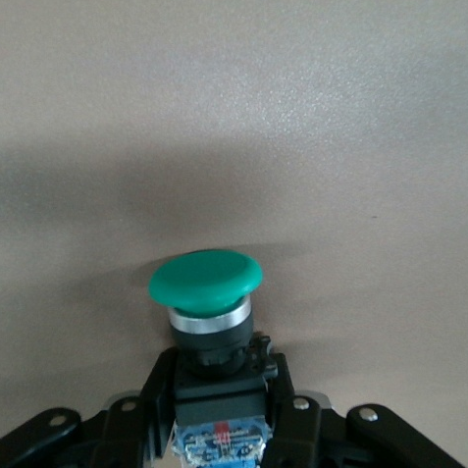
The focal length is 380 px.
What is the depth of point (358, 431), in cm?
10.3
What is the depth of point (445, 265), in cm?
15.8
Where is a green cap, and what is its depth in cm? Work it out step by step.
Position in the image: (202, 284)
Endpoints: (149, 288), (261, 280)
Apparent span = sqrt((261 - 149)^2 + (288 - 280)^2) = 112 px
Actual span: about 3.9 cm
Distance = focal length * actual span / apparent span = 380 * 3.9 / 112 = 13.2 cm
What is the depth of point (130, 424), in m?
0.106
